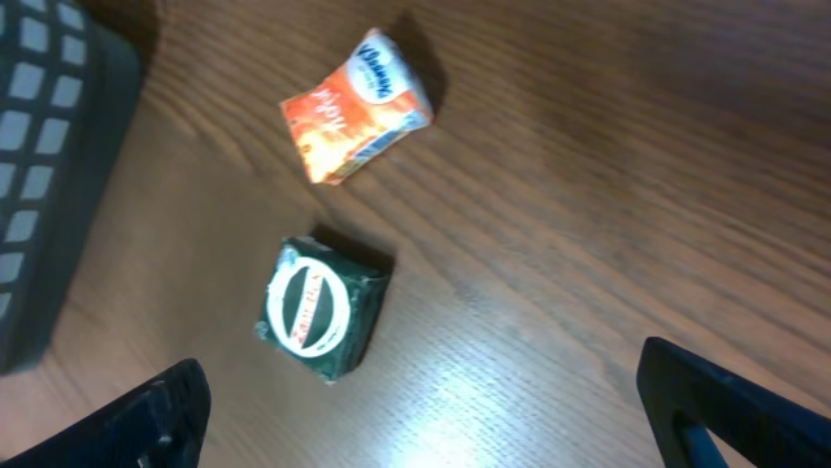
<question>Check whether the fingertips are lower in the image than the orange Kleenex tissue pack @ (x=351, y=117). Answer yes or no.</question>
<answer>Yes.</answer>
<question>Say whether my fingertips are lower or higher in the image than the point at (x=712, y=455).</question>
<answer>The fingertips are higher in the image.</answer>
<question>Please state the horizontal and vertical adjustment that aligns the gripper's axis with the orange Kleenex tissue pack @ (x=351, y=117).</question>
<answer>The in-plane displacement from the gripper axis to the orange Kleenex tissue pack @ (x=351, y=117) amounts to 32 millimetres to the left and 34 millimetres up.</answer>
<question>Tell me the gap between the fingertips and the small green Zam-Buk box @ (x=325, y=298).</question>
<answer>Around 144 millimetres to the small green Zam-Buk box @ (x=325, y=298).</answer>
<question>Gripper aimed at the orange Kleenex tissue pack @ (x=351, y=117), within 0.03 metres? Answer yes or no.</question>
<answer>no</answer>
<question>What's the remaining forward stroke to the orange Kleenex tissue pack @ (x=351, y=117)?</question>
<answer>151 millimetres.</answer>
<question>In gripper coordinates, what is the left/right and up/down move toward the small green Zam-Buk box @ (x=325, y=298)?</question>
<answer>The sideways and vertical offset from the gripper's axis to the small green Zam-Buk box @ (x=325, y=298) is 48 millimetres to the left and 58 millimetres down.</answer>
